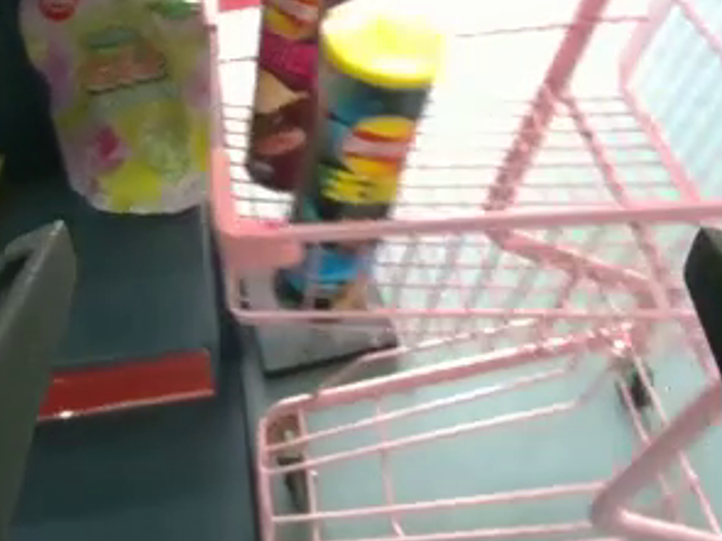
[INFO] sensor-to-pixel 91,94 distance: 70.7 cm
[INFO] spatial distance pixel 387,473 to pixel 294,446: 16.8 cm
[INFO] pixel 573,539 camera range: 109.5 cm
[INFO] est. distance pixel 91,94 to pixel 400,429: 70.4 cm
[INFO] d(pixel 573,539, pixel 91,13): 88.1 cm
